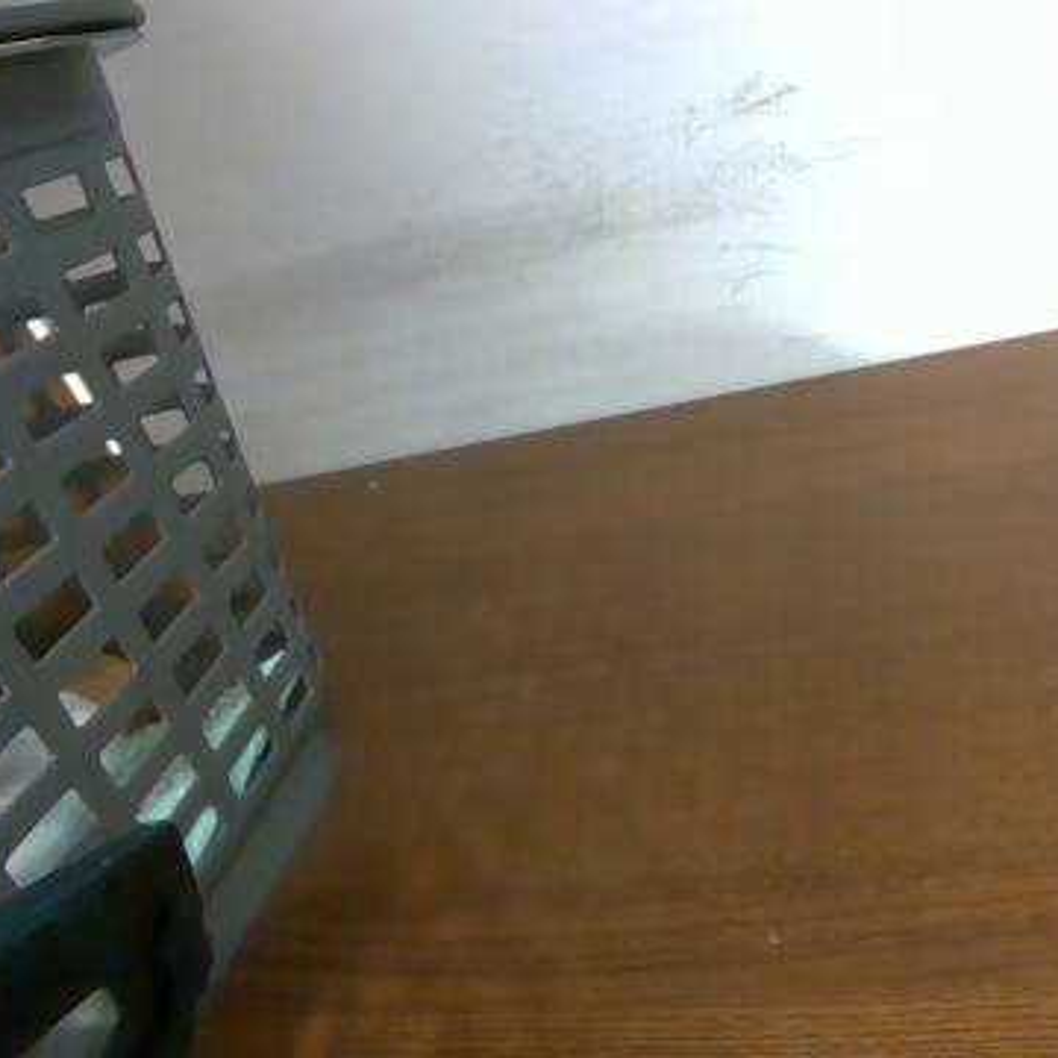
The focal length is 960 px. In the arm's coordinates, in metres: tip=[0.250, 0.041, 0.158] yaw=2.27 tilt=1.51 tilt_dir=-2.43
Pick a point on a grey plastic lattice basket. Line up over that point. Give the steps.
Grey plastic lattice basket: pixel (27, 656)
Spot straight below the gripper: below the picture
Gap right in the picture ≈ -0.184 m
Gap up in the picture ≈ 0.134 m
Picture right, in the arm's axes = (cos(yaw), sin(yaw)) = (cos(2.27), sin(2.27)) = (-0.644, 0.765)
Picture up, in the arm's axes = (-sin(yaw), cos(yaw)) = (-0.765, -0.644)
Move = gap right × picture right + gap up × picture up = -0.184 × (-0.644, 0.765) + 0.134 × (-0.765, -0.644) = (0.016, -0.227) m
Goal = tip + move = (0.250, 0.041) + (0.016, -0.227) = (0.266, -0.186) m
Length of the move = √(0.016² + (-0.227)²) = 0.228 m
Lined up before moving (within 0.02 m)? 0.228 ≥ 0.02, so no
